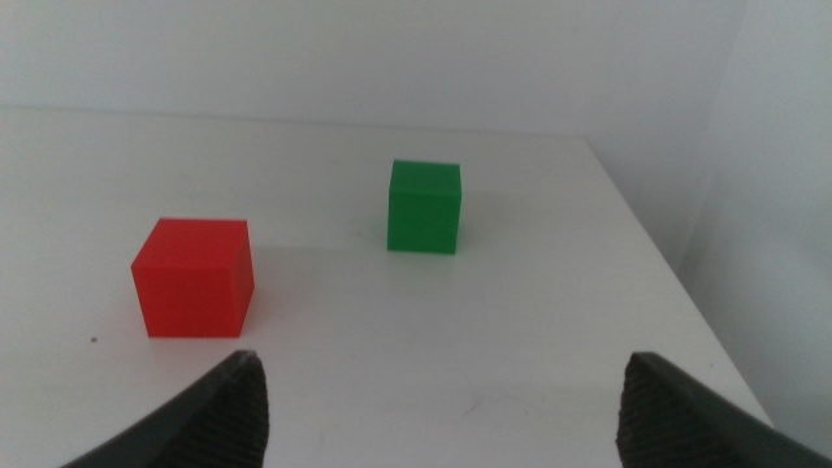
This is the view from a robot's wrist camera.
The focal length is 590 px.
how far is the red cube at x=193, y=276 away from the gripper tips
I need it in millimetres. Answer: 239
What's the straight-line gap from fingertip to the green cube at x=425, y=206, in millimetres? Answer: 302
